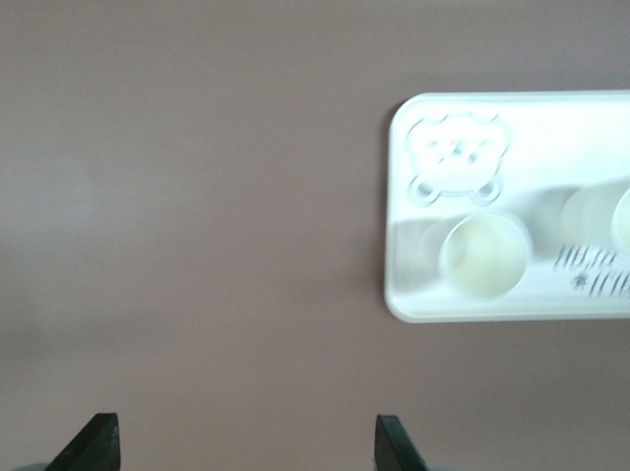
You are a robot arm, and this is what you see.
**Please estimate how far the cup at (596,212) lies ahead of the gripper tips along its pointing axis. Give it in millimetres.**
229 mm

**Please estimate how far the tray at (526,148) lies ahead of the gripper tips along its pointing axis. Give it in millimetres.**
278 mm

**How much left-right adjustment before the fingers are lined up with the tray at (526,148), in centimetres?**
right by 25.8 cm

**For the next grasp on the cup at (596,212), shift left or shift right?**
right

